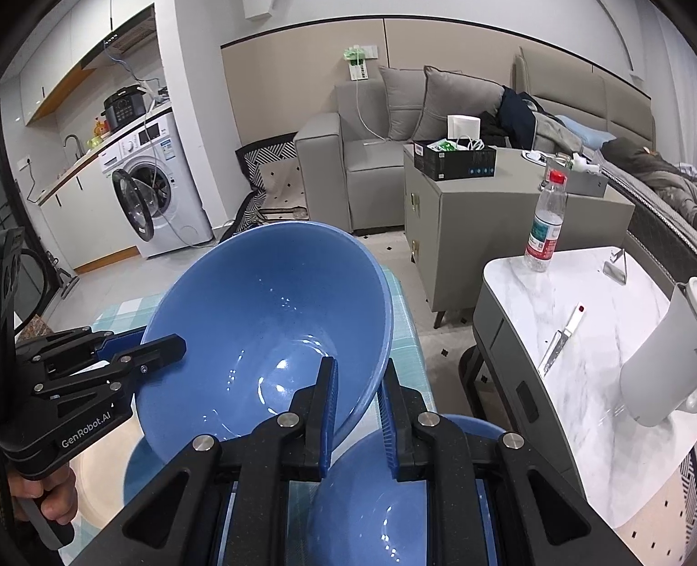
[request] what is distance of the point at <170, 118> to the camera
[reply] Its depth is about 103.9 centimetres.
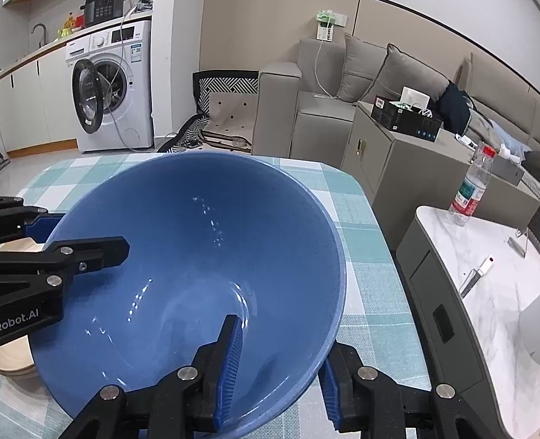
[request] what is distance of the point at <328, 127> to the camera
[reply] Its depth is about 117.3 centimetres.
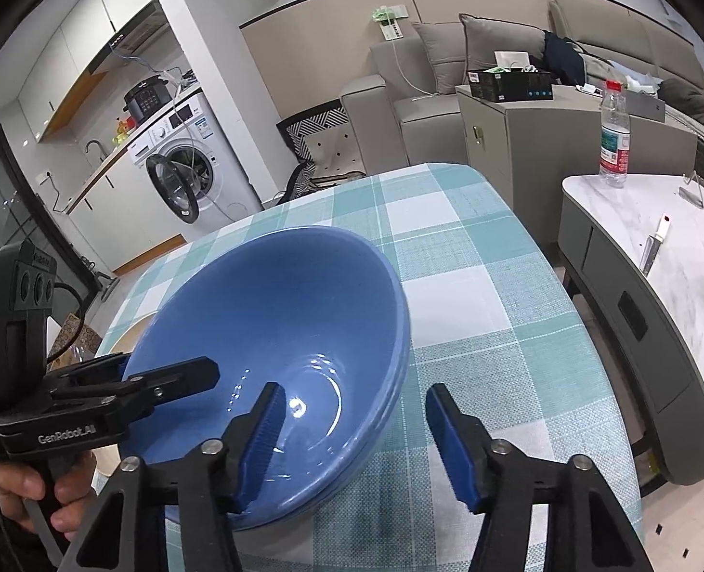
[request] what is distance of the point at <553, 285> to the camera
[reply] Its depth is about 20.2 centimetres.
